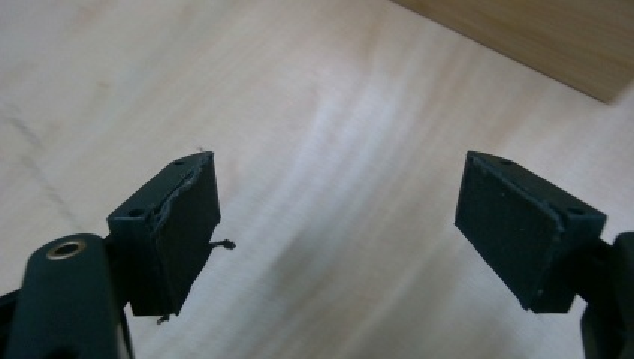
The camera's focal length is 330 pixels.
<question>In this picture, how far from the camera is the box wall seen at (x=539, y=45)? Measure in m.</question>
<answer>0.13m</answer>
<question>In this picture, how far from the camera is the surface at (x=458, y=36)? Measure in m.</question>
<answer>0.15m</answer>
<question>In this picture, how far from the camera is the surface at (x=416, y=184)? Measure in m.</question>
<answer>0.13m</answer>
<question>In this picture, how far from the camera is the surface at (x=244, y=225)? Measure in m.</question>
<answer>0.13m</answer>
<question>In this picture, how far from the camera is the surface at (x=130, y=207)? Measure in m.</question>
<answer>0.06m</answer>
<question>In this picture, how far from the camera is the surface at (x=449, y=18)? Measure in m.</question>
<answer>0.15m</answer>
